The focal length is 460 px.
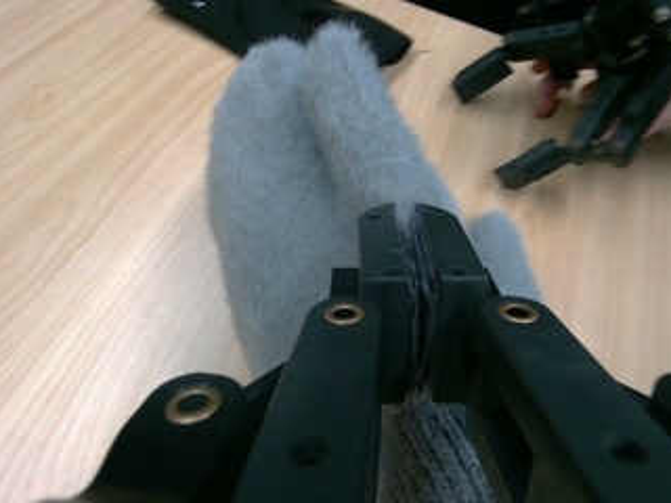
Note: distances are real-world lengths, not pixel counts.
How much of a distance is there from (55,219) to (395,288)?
9.03 inches

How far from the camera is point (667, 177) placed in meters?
0.303

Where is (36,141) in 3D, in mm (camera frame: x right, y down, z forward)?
(-173, -64, 276)

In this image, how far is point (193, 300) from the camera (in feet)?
0.750

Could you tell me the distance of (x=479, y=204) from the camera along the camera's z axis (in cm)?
28.0

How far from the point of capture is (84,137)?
11.09 inches

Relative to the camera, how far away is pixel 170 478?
0.050 m

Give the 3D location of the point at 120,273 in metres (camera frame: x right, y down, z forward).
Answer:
(-0.106, 0.011, 0.233)

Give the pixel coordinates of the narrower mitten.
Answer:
(286, 158)

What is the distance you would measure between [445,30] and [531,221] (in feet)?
0.682

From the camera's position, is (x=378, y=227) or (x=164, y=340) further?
(x=164, y=340)

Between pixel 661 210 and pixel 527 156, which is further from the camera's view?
pixel 661 210

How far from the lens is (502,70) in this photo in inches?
12.05

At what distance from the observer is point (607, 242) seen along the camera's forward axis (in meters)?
0.268

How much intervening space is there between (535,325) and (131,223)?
0.757 ft

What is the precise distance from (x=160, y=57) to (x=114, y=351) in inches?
8.65

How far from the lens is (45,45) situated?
326 millimetres

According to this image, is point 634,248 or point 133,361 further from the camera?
point 634,248
